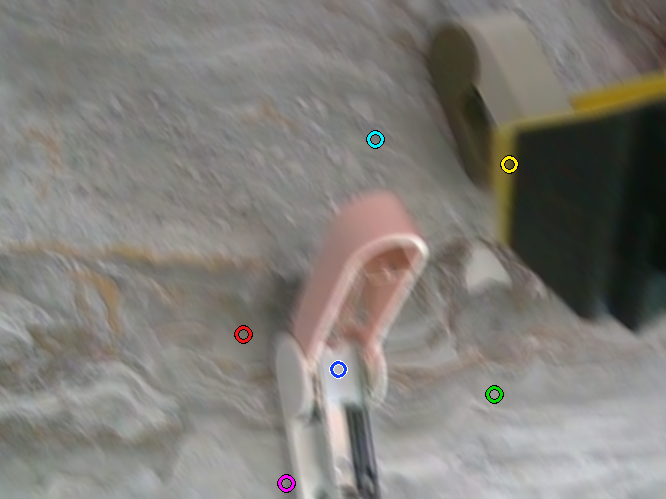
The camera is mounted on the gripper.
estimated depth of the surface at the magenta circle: 21.0 cm.
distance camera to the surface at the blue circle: 19.9 cm.
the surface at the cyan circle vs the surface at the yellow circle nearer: The surface at the yellow circle.
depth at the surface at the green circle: 24.5 cm.
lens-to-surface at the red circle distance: 21.1 cm.
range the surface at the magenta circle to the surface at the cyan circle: 12.2 cm.
